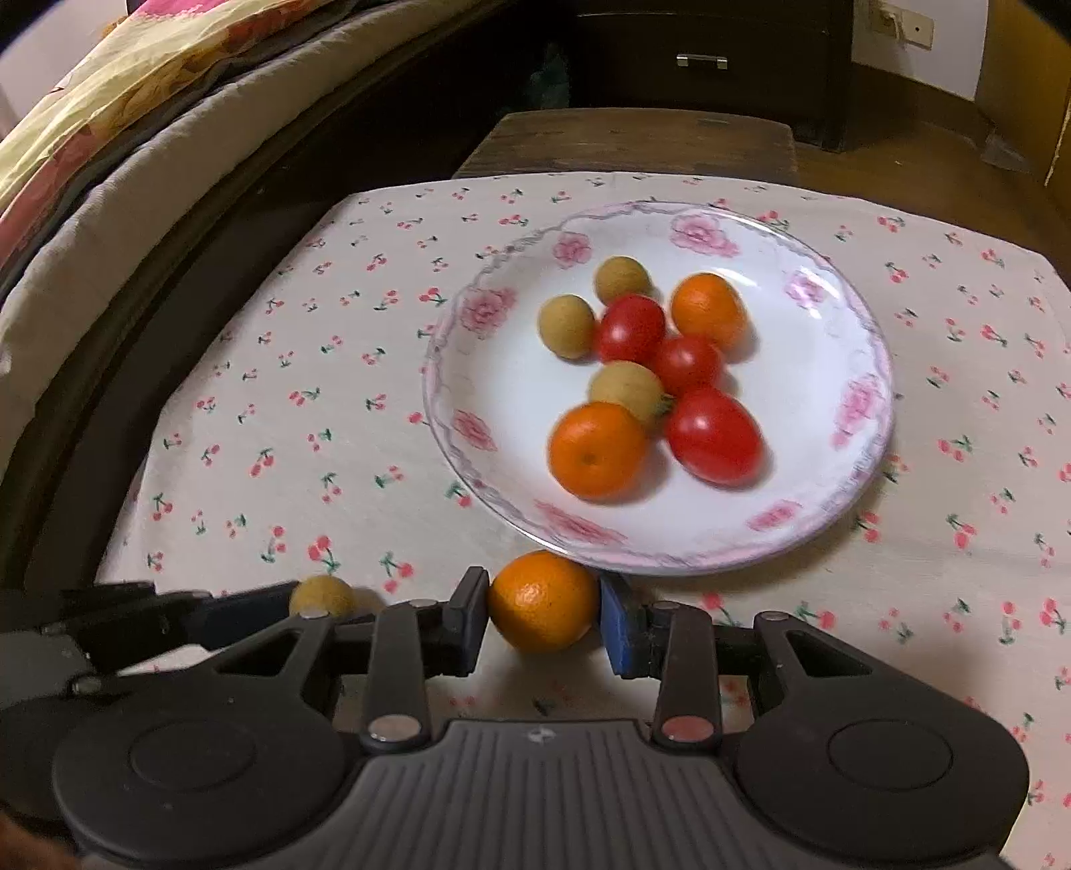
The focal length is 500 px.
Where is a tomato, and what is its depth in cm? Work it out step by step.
Pixel: (711, 433)
Opposite edges: (697, 476), (735, 400)
Span in the image = √((735 − 697)² + (476 − 400)²) = 85 px
Physical span ≈ 3.0 cm
Distance = focal length × physical span / span in the image = 500 × 3.0 / 85 = 17.6 cm
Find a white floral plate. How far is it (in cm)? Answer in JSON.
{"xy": [812, 375], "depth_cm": 18.9}
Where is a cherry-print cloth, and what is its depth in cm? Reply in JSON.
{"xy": [292, 460], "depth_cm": 23.2}
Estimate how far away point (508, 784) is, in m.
0.048
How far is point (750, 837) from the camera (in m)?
0.037
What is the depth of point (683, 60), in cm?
67.2
